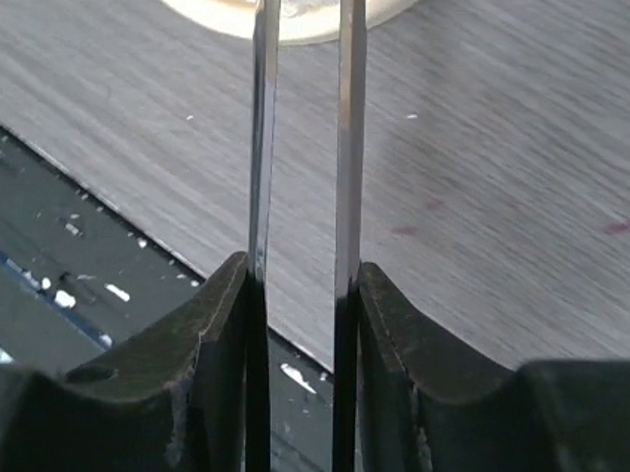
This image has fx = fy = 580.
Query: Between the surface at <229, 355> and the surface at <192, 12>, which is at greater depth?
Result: The surface at <192, 12>.
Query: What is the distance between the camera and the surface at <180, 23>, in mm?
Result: 231mm.
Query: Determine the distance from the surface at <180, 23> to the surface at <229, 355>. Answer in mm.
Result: 175mm.
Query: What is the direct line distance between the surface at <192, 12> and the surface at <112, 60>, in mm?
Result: 51mm.
